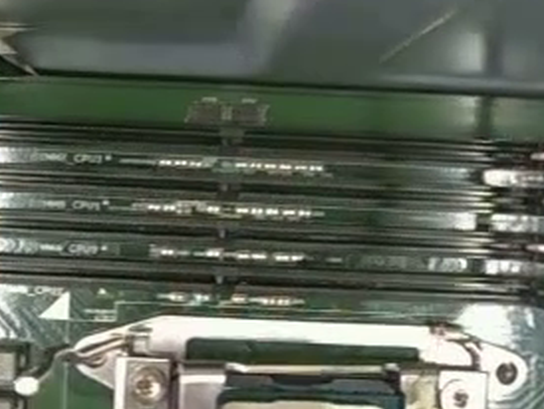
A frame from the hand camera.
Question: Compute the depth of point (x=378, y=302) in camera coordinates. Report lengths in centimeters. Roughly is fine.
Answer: 18

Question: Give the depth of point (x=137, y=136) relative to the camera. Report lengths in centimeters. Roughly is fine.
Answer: 18

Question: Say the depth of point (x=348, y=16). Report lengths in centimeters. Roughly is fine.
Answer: 13

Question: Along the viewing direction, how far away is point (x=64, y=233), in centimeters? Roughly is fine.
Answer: 18

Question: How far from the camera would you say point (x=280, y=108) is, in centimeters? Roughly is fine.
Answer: 18

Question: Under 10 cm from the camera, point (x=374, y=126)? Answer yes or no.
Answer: no

